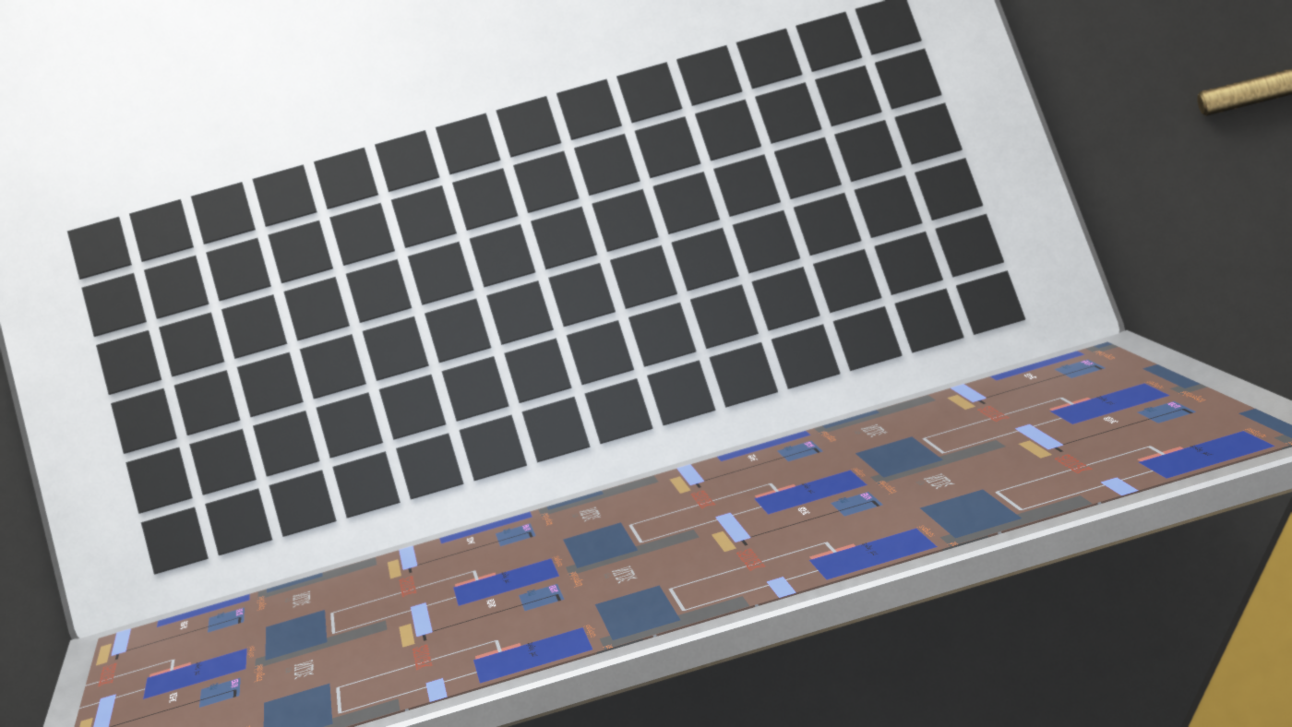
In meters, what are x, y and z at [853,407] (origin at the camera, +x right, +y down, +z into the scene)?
(0.060, 0.013, 0.858)

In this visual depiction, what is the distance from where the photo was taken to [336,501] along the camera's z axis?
0.85 metres

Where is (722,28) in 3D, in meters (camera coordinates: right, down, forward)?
(0.023, -0.102, 0.901)

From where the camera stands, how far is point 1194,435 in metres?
0.71

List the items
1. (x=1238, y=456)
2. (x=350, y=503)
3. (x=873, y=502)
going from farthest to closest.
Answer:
(x=350, y=503)
(x=873, y=502)
(x=1238, y=456)

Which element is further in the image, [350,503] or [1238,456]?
[350,503]

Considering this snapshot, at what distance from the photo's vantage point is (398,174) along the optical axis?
2.903ft

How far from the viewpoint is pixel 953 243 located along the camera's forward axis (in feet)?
2.87

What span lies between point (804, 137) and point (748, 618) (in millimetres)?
259

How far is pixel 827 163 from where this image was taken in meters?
0.88

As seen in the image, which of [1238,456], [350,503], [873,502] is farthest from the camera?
[350,503]

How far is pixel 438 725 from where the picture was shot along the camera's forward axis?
25.79 inches

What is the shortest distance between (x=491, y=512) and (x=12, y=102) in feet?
0.65

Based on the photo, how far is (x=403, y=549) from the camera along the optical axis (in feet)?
2.74

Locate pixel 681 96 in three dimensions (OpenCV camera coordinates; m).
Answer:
(0.011, -0.081, 0.893)

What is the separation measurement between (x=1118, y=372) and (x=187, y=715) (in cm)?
27.1

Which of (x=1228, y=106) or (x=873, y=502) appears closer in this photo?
(x=873, y=502)

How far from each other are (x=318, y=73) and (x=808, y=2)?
0.495 feet

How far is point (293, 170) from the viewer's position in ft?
2.91

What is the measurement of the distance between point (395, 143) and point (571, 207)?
57 millimetres

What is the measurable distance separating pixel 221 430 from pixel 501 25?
0.15m

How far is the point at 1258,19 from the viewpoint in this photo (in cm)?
91.1
